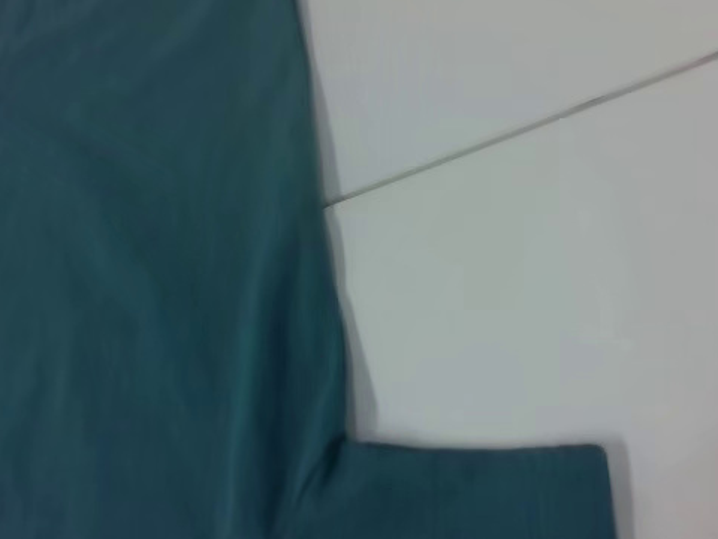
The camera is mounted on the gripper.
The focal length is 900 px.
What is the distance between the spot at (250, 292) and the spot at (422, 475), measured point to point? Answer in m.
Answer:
0.101 meters
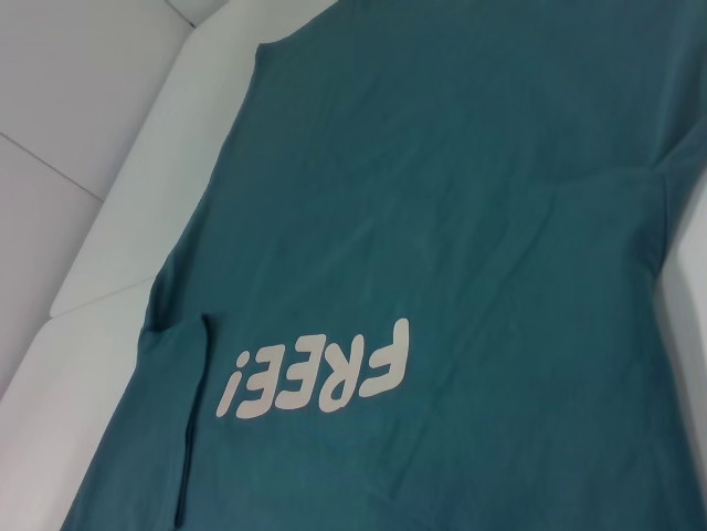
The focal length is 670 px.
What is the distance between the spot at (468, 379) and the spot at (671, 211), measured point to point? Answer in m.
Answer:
0.125 meters
